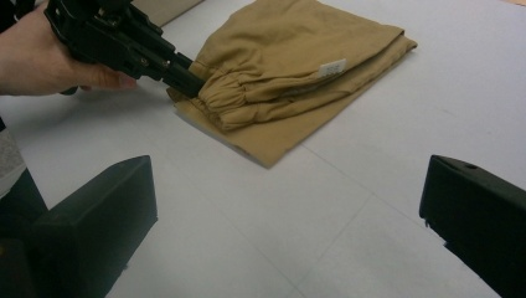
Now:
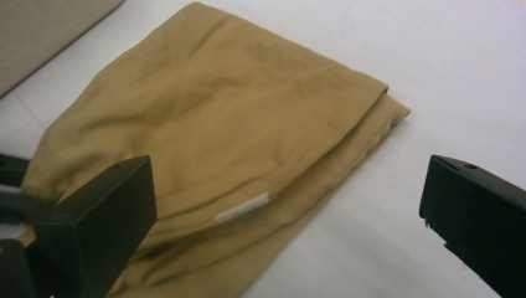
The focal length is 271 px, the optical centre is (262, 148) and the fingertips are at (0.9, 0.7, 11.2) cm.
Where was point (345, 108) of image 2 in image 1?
[379, 39]
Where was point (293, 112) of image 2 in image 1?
[347, 44]
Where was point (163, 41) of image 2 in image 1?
[267, 3]
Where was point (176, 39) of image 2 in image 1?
[275, 2]
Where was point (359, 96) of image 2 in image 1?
[386, 34]
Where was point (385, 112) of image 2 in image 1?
[402, 42]
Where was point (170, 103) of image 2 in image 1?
[275, 33]
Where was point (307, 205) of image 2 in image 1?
[358, 84]
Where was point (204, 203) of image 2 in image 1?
[305, 72]
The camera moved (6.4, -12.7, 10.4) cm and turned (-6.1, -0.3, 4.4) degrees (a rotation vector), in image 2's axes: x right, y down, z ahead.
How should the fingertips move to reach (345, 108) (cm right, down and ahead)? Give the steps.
Same point in image 1: (379, 39)
Lens distortion: small
Without the rotation = (379, 39) rotated by (6.1, 0.3, -4.4) degrees = (377, -6)
Shift in y = -6 - 108 = -114 px
Pixels from centre = -6 - 148 = -154 px
Depth = (focal length * move down - pixels from centre * move ahead) / shift = (271 * (-12.7) - (-154) * 10.4) / (-114) = (-3441.7 - (-1601.6)) / (-114) = -1840.1 / (-114) = 16.1 cm
Right of the camera = (x - centre x) * depth / focal length = (345 - 262) * 16.1 / 271 = 4.9 cm
Down from the camera = (y - centre y) * depth / focal length = (108 - 148) * 16.1 / 271 = -2.4 cm
From the fingertips = (right, down, depth) - fingertips = (4.9, -2.4, 16.1) - (0.9, 0.7, 11.2) = (4.0, -3.1, 4.9) cm
If I closed now, would that point be between the fingertips? no
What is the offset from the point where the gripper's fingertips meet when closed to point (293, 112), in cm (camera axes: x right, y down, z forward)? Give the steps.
Same point in image 1: (347, 44)
Lens distortion: small
Without the rotation = (347, 44) rotated by (6.1, 0.3, -4.4) degrees = (343, 2)
Shift in y = 2 - 112 = -110 px
Pixels from centre = 2 - 148 = -146 px
Depth = (focal length * move down - pixels from centre * move ahead) / shift = (271 * (-12.7) - (-146) * 10.4) / (-110) = (-3441.7 - (-1518.4)) / (-110) = -1923.3 / (-110) = 17.5 cm
Right of the camera = (x - centre x) * depth / focal length = (293 - 262) * 17.5 / 271 = 2.0 cm
Down from the camera = (y - centre y) * depth / focal length = (112 - 148) * 17.5 / 271 = -2.3 cm
From the fingertips = (right, down, depth) - fingertips = (2.0, -2.3, 17.5) - (0.9, 0.7, 11.2) = (1.1, -3.0, 6.3) cm
If I closed now, would that point be between the fingertips? no
